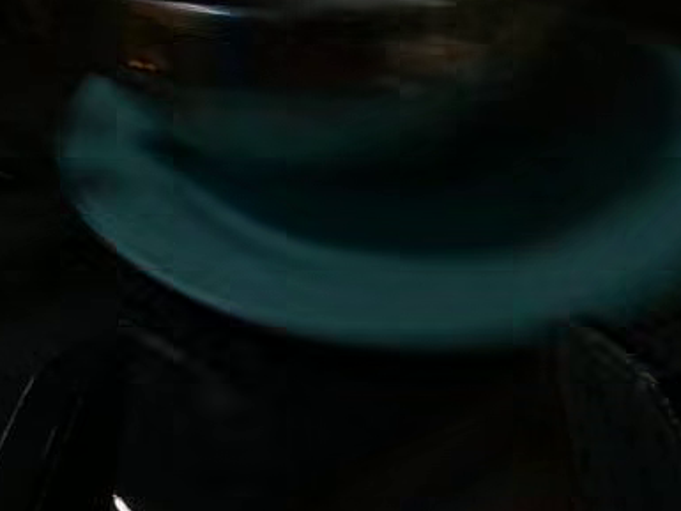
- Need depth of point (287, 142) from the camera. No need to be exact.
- about 188 mm
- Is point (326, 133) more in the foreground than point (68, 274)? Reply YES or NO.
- YES
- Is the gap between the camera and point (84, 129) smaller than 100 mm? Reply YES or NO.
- NO
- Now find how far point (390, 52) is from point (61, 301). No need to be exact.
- about 128 mm
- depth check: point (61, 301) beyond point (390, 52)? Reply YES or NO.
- YES
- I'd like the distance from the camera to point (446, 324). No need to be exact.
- about 178 mm
